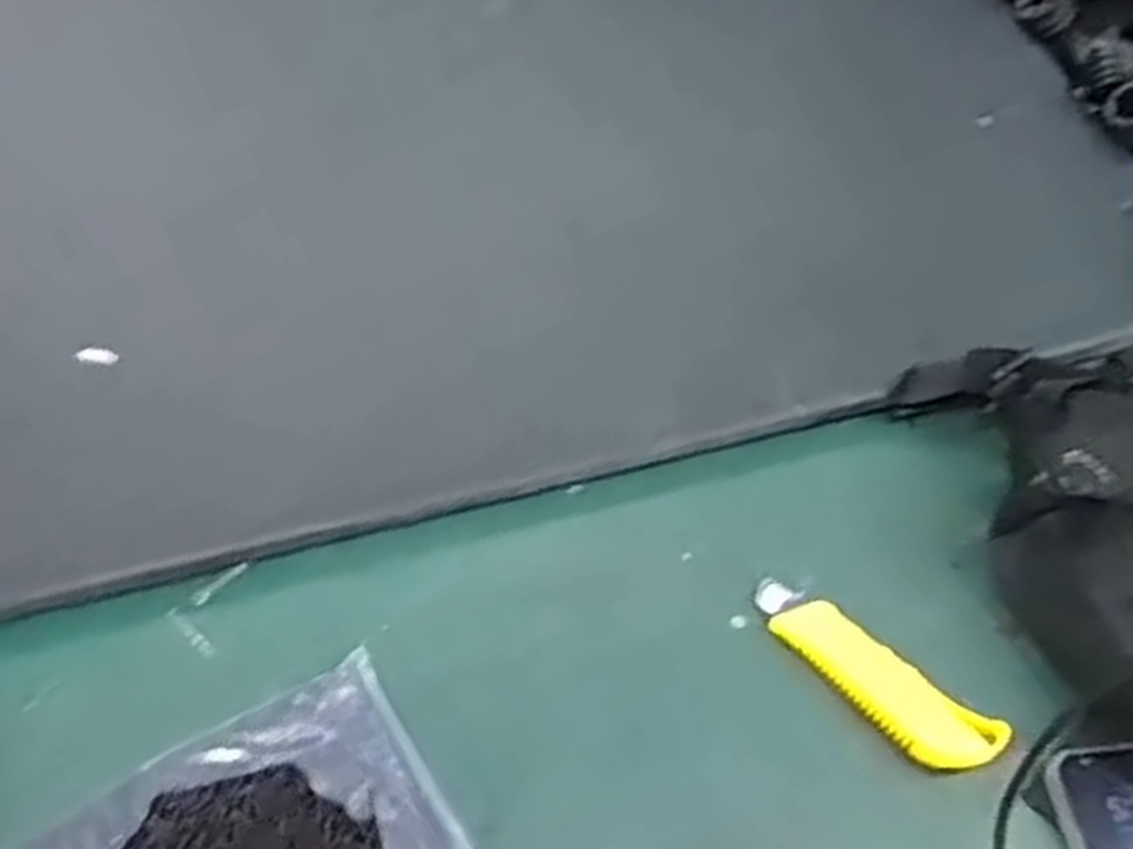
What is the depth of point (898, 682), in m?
0.635
